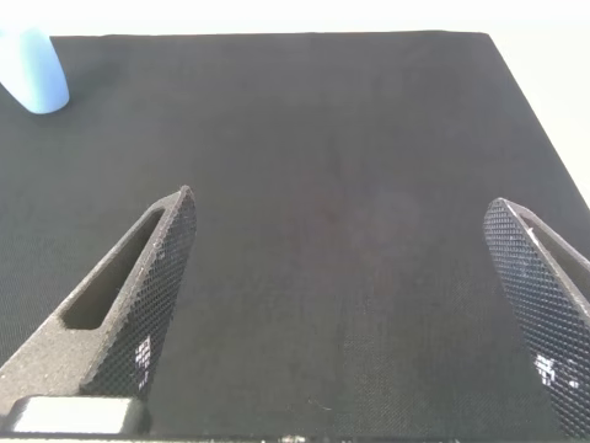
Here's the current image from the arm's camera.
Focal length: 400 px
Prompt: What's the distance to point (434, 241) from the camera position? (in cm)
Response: I'd say 35.3 cm.

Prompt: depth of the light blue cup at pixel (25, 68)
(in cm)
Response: Estimated at 46.1 cm.

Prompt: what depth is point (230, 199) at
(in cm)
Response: Looks like 39.9 cm.

